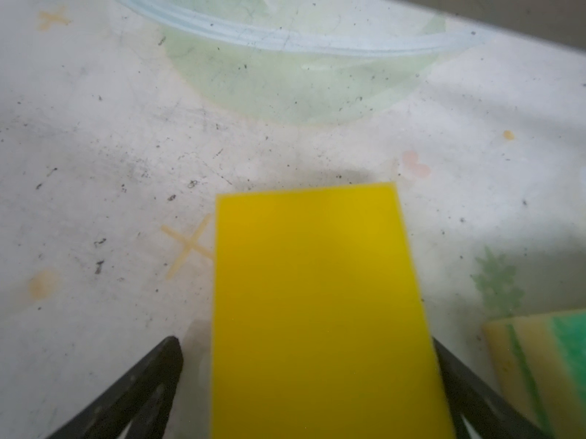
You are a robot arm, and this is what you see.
depth to the spot at (196,41) (cm): 15.9
depth to the spot at (40,308) (cm): 10.8
depth to the spot at (138,191) (cm): 12.5
depth to the spot at (212,88) (cm): 14.6
depth to the spot at (127,86) (cm): 14.7
